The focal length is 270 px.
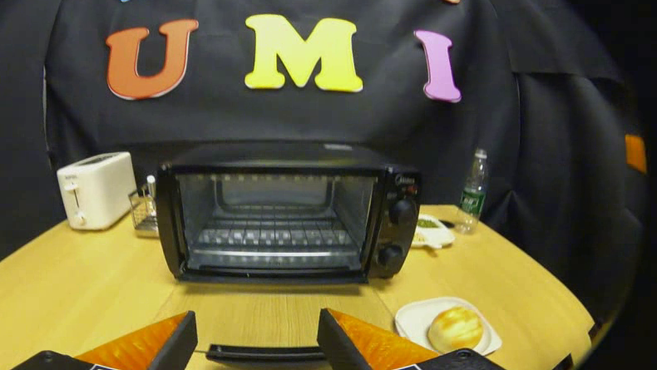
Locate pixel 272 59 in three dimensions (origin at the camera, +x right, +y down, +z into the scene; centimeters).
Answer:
(-14.0, -41.8, 68.5)

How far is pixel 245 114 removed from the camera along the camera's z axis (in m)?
0.705

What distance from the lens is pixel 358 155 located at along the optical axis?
421mm

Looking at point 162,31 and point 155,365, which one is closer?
point 155,365

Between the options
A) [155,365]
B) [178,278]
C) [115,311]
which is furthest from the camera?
[178,278]

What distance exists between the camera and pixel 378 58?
75.0 cm

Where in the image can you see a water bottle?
(473,190)

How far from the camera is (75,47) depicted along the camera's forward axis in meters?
0.457

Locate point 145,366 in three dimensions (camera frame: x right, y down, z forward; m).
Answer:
(-0.064, 0.080, 0.060)

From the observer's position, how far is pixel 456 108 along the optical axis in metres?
0.814

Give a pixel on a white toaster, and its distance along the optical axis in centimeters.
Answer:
[96,189], 38.8 centimeters

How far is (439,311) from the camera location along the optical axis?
31.5 cm

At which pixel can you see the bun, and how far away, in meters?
(455, 328), 0.242 meters

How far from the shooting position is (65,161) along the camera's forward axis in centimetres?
56.0

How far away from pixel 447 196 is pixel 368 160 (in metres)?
0.631

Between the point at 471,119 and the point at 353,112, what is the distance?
0.462 meters

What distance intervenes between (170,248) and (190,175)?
12.3 centimetres

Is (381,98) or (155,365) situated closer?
(155,365)

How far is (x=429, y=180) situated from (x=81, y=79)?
1.214 m

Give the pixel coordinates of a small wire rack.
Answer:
(141,211)

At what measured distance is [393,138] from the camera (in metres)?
0.788

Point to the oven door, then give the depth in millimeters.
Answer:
(266, 352), 197 millimeters

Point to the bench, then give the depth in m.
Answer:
(49,288), 0.204 m
